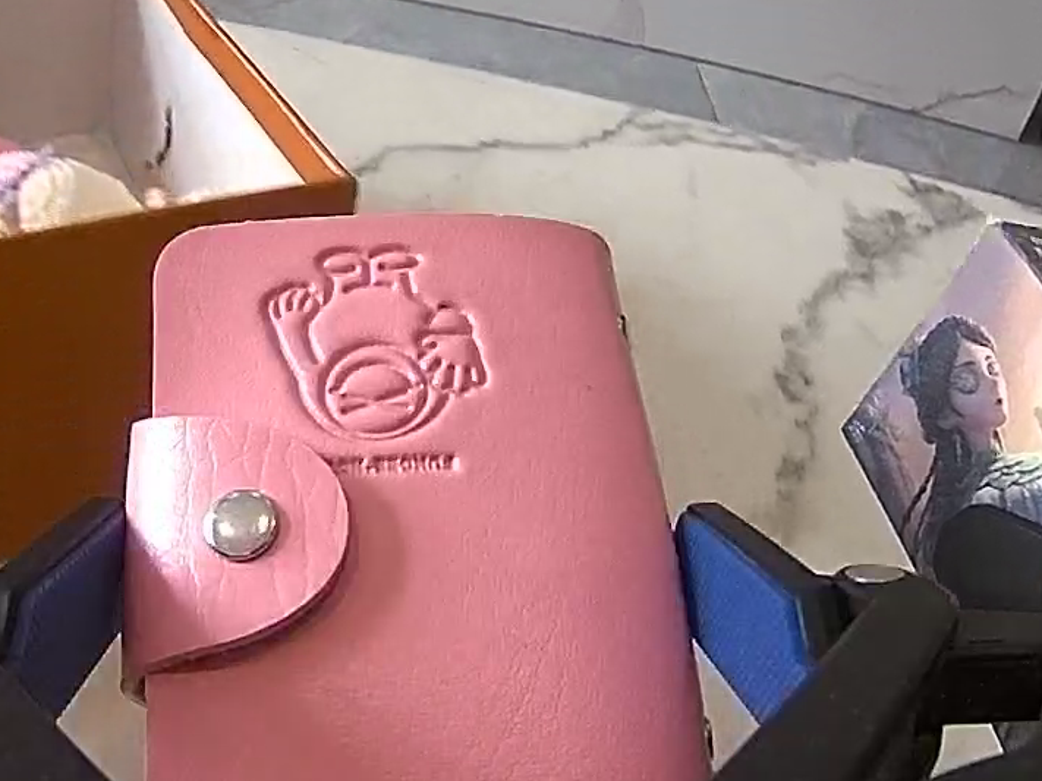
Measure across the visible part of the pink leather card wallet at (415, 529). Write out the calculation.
True size ≈ 6.9 cm
Edges: (131, 536), (669, 524)
Size in the image = √((669 - 131)² + (536 - 524)²) = 538 px
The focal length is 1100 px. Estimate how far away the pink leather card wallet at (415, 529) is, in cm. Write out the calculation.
Depth = focal length × true size / size in the image = 1100 × 6.9 / 538 = 14.1 cm
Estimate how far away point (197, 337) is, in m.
0.150
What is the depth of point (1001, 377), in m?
0.178
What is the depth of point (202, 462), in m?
0.134
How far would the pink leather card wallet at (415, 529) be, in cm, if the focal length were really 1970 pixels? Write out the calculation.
Depth = focal length × true size / size in the image = 1970 × 6.9 / 538 = 25.3 cm
